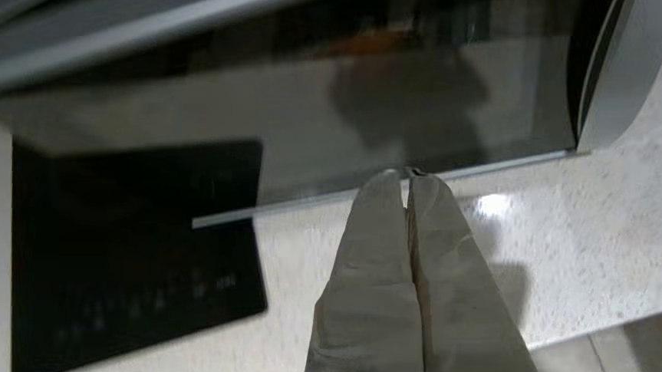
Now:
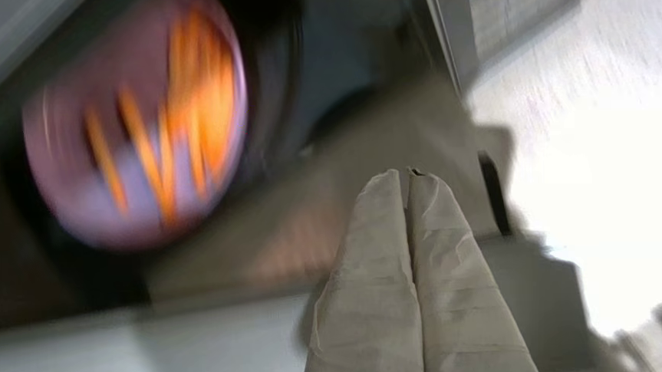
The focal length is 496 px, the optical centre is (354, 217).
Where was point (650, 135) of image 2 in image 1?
out of view
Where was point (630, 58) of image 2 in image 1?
out of view
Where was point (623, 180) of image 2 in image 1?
out of view
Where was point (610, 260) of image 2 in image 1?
out of view
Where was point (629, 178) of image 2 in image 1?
out of view
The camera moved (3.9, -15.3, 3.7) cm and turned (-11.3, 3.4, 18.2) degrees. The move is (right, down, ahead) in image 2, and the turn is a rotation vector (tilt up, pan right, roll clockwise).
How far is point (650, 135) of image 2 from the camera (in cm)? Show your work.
In image 1: out of view, so can't triangulate
Depth: about 36.0 cm
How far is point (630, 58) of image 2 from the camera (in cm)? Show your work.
In image 1: out of view, so can't triangulate
Depth: about 36.4 cm
